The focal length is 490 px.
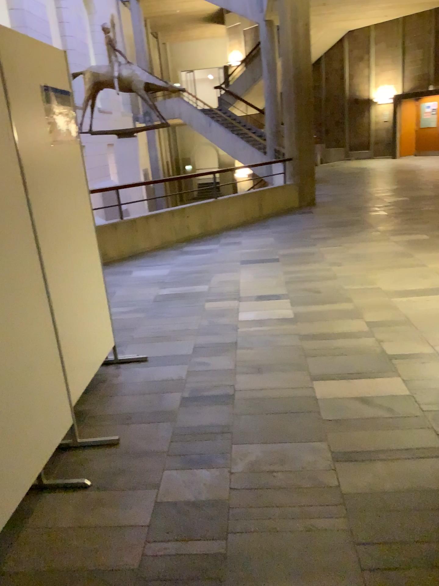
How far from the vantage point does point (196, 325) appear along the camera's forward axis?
12.6 feet

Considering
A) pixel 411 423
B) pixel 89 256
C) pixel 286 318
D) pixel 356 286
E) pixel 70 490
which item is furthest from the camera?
pixel 356 286

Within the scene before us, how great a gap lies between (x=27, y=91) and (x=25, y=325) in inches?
43.2

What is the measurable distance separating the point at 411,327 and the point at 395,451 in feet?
4.80

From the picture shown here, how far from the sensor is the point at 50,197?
2463 millimetres

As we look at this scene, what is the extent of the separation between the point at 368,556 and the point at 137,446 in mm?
1159

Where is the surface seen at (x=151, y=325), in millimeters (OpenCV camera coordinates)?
(-548, 312, 3947)

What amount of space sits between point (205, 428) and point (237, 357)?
0.83 metres

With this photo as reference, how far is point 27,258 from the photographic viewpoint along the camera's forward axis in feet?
6.78

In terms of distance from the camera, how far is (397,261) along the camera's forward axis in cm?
493

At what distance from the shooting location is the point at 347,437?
2293 millimetres

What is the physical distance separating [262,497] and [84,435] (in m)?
1.01

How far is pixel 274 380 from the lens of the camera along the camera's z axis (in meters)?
2.89

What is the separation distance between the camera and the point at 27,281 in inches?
81.1

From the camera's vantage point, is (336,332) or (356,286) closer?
(336,332)

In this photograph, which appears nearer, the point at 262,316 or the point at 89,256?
the point at 89,256

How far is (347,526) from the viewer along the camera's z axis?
1778mm

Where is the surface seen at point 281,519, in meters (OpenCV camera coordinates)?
(0.24, 0.88, 1.84)

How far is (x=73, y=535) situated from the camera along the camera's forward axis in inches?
73.0

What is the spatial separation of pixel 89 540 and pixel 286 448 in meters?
0.93

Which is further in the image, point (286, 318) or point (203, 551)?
point (286, 318)

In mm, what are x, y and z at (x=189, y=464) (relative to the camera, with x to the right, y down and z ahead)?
(-130, 805, 2203)

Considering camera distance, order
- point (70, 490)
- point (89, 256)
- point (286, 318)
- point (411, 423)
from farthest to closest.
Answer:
point (286, 318) → point (89, 256) → point (411, 423) → point (70, 490)
